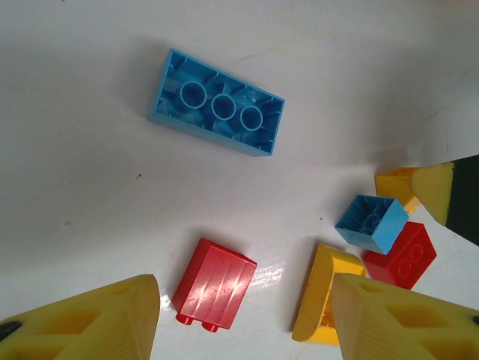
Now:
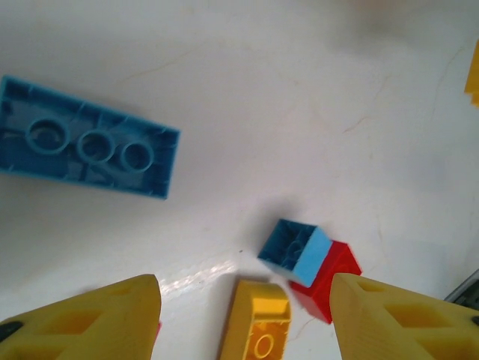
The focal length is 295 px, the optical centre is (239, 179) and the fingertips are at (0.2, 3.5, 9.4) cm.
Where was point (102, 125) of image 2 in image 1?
[227, 91]
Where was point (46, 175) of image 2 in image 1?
[191, 124]
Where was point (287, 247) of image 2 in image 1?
[364, 220]
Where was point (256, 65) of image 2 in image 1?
[341, 54]
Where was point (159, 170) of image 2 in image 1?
[265, 133]
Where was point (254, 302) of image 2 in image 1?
[334, 261]
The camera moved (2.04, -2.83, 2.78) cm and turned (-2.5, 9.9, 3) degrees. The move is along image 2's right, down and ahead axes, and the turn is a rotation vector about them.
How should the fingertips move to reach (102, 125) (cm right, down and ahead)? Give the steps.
In image 1: (227, 91)
Lens distortion: small
Without the rotation = (227, 91) rotated by (2.5, -9.9, -3) degrees = (169, 77)
Disparity in x = 169 - 102 = 67 px
Pixels from centre = 169 - 239 = -70 px
Depth = (focal length * move right - pixels from centre * move ahead) / disparity = (295 * 2.04 - (-70) * 2.78) / 67 = (601.8 - (-194.6)) / 67 = 796.4 / 67 = 11.9 cm
Right of the camera = (x - centre x) * depth / focal length = (102 - 239) * 11.9 / 295 = -5.5 cm
Down from the camera = (y - centre y) * depth / focal length = (125 - 179) * 11.9 / 295 = -2.2 cm
From the fingertips = (right, down, depth) - fingertips = (-5.5, -2.2, 11.9) - (0.2, 3.5, 9.4) = (-5.7, -5.7, 2.5) cm
Between the fingers? no
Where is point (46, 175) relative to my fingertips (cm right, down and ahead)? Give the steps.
In image 1: (191, 124)
Lens distortion: small
Without the rotation = (191, 124) rotated by (2.5, -9.9, -3) degrees = (133, 112)
Disparity in x = 133 - 46 = 87 px
Pixels from centre = 133 - 239 = -106 px
Depth = (focal length * move right - pixels from centre * move ahead) / disparity = (295 * 2.04 - (-106) * 2.78) / 87 = (601.8 - (-294.68)) / 87 = 896.48 / 87 = 10.3 cm
Right of the camera = (x - centre x) * depth / focal length = (46 - 239) * 10.3 / 295 = -6.7 cm
Down from the camera = (y - centre y) * depth / focal length = (175 - 179) * 10.3 / 295 = -0.1 cm
From the fingertips = (right, down, depth) - fingertips = (-6.7, -0.1, 10.3) - (0.2, 3.5, 9.4) = (-6.9, -3.6, 0.9) cm
Between the fingers? no
